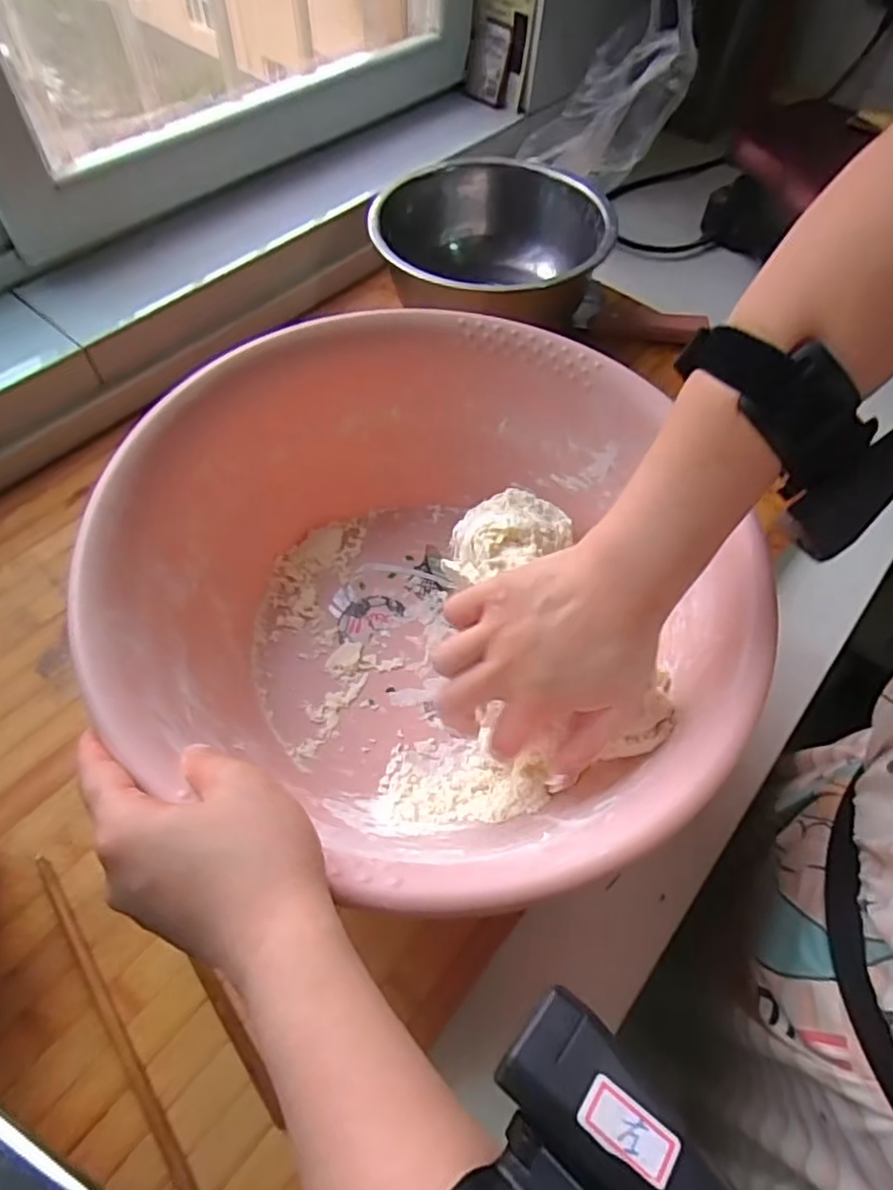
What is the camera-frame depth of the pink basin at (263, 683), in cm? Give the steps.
Opposite edges: (66, 612), (779, 612)
Actual size across the view ≈ 44.3 cm
Size in pixels = 779 - 66 = 713 px
Focal length ≈ 640 px
Depth = focal length * actual size / size in pixels = 640 * 44.3 / 713 = 39.8 cm
